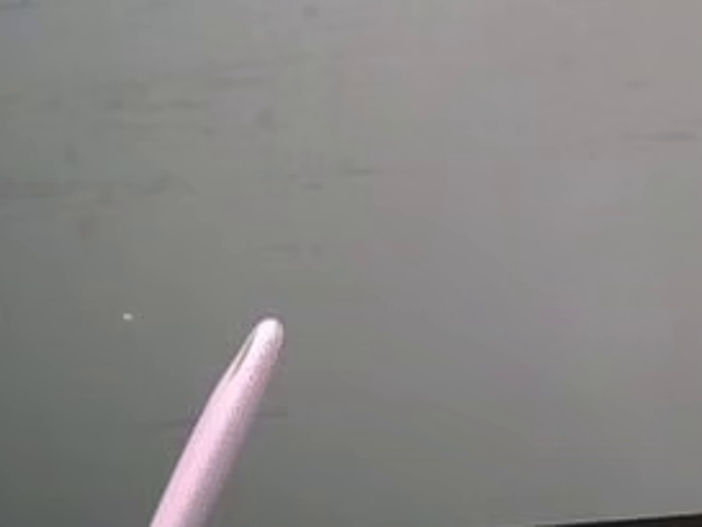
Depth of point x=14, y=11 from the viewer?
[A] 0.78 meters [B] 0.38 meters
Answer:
[A] 0.78 meters
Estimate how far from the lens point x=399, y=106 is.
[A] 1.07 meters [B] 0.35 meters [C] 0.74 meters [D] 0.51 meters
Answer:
[C] 0.74 meters
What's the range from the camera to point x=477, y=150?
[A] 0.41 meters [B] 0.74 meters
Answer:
[B] 0.74 meters
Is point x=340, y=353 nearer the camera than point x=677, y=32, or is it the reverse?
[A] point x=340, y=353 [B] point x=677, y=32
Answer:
[B] point x=677, y=32
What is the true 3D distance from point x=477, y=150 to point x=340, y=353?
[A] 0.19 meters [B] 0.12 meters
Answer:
[A] 0.19 meters
